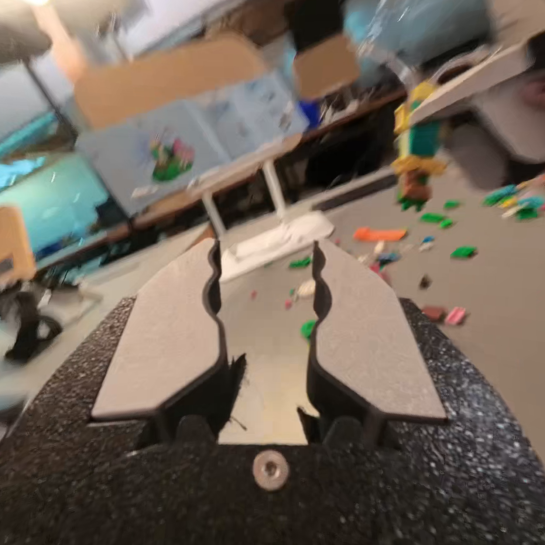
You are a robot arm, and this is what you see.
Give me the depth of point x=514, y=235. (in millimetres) 298 millimetres.
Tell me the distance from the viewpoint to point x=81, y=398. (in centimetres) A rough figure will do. 6 centimetres.
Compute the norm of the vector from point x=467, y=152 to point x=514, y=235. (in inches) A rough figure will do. 6 inches.
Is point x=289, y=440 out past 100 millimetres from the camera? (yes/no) Yes.
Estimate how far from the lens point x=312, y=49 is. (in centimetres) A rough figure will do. 149 centimetres.
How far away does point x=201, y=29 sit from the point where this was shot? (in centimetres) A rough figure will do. 346 centimetres.
